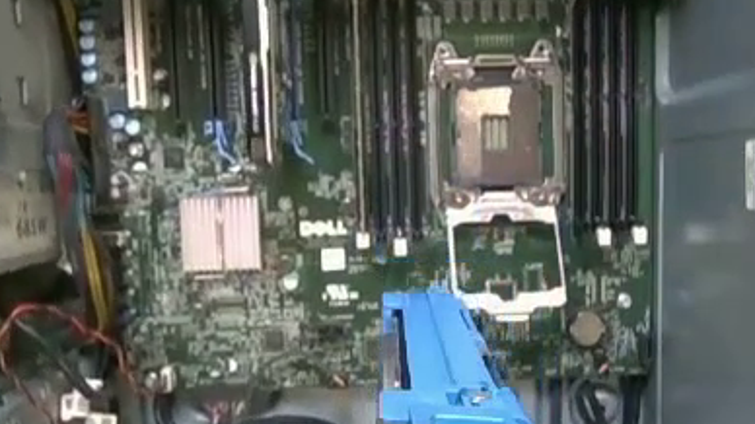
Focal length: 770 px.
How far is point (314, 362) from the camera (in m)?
0.443
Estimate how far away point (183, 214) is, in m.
0.423
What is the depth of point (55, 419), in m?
0.381
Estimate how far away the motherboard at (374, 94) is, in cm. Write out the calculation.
True size ≈ 30.9 cm
Edge pixels: (92, 106), (650, 83)
Size in the image = √((650 − 92)² + (106 − 83)²) = 558 px
Depth = focal length × true size ÷ size in the image = 770 × 30.9 ÷ 558 = 42.6 cm
